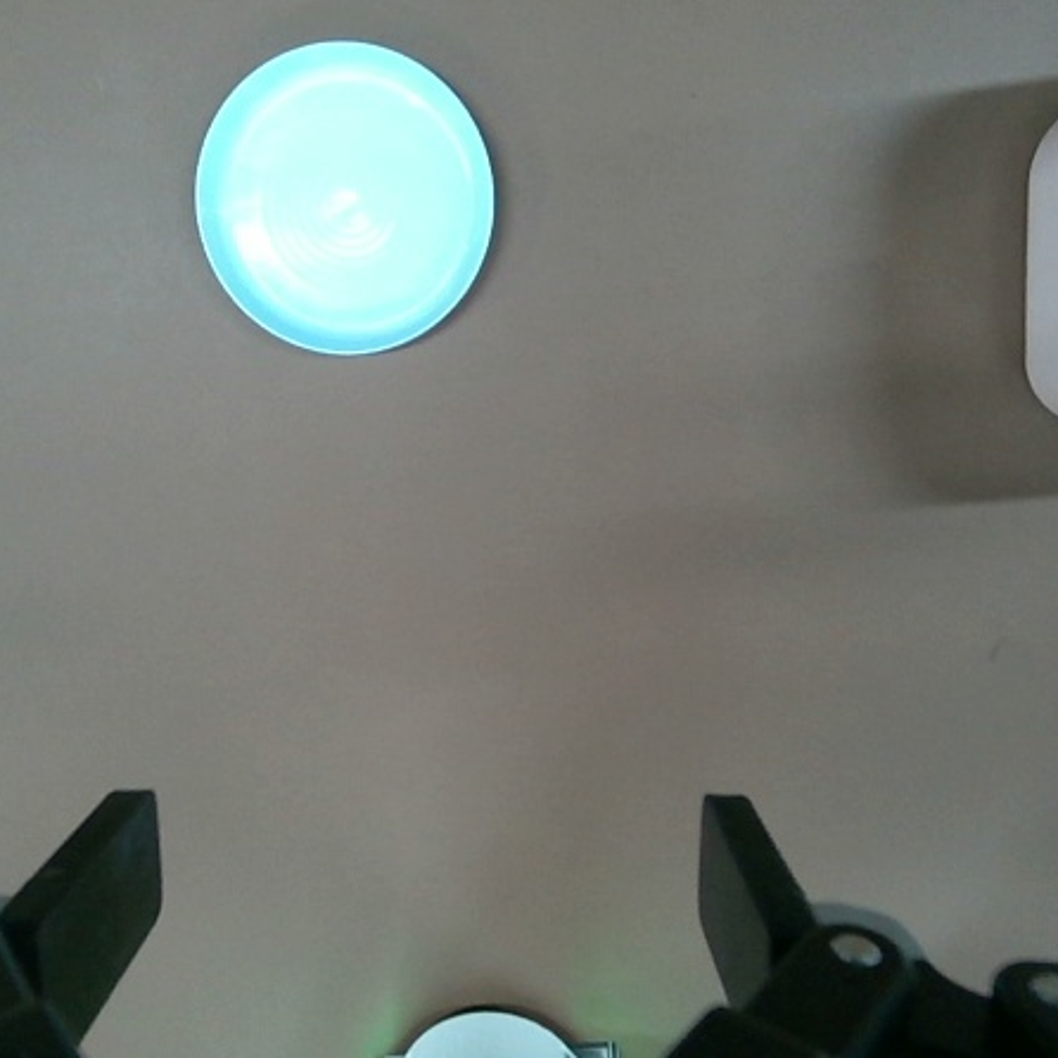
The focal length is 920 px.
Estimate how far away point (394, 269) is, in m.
0.583
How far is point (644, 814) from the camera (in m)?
0.664
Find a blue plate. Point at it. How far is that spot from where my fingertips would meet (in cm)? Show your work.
Where the fingertips would meet: pixel (428, 846), depth ~ 16.4 cm
Blue plate: pixel (345, 181), depth ~ 57.3 cm
Forward = object depth - fingertip depth = 57.3 - 16.4 = 40.9 cm
Right of the fingertips ~ -7.8 cm
Down from the fingertips ~ -26.0 cm
Distance = sqrt(forward**2 + right**2 + down**2) = sqrt(40.9**2 + (-7.8)**2 + (-26.0)**2) = 49.1 cm
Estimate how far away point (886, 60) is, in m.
0.552
